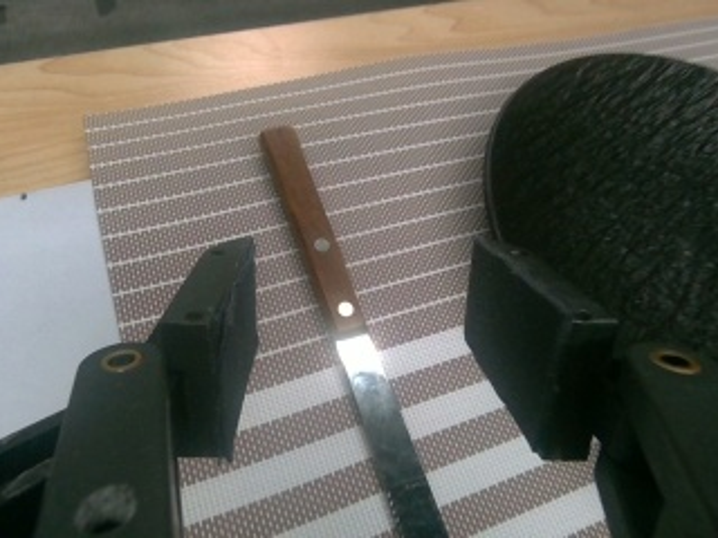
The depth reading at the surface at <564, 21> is 33.8 cm.
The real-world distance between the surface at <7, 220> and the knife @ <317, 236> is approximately 12.3 cm.
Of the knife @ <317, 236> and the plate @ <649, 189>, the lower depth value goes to the knife.
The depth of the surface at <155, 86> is 24.8 cm.
